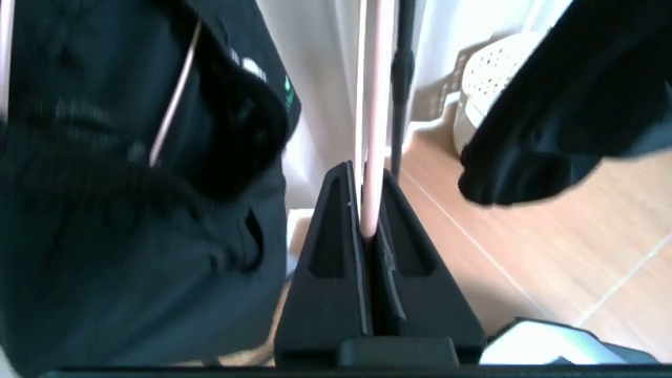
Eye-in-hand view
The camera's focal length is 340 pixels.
### Hey, which is nearer the camera, point (468, 129) or point (20, 341)? Tell me briefly.
In the depth comparison of point (468, 129) and point (20, 341), the closer one is point (20, 341).

### Say the depth of point (438, 198). A rough figure will do. Tell me briefly.
From the lens, point (438, 198) is about 120 centimeters away.

### Is point (198, 117) out past 40 centimeters from the camera? (Y/N)
N

### Could you estimate how far point (449, 65) is from the camera? A rough figure will do. Tell me briefly.
The distance between the lens and point (449, 65) is 103 centimeters.

